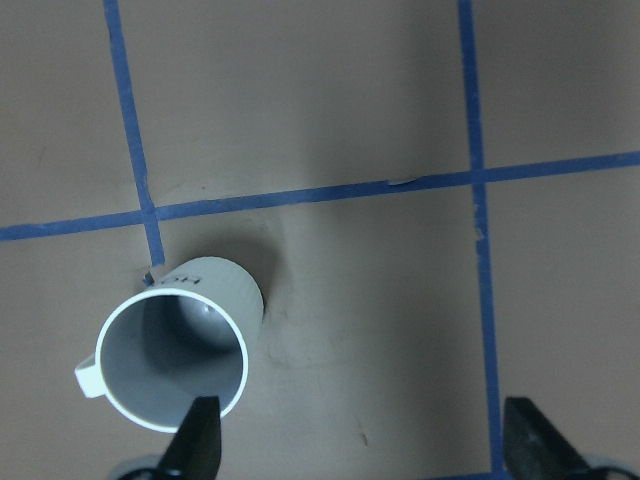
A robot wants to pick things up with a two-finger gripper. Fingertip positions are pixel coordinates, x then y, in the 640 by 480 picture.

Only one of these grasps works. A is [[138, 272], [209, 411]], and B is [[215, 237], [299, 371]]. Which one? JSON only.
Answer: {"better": "A", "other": "slips"}

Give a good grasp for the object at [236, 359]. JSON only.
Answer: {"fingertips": [[121, 293], [255, 387]]}

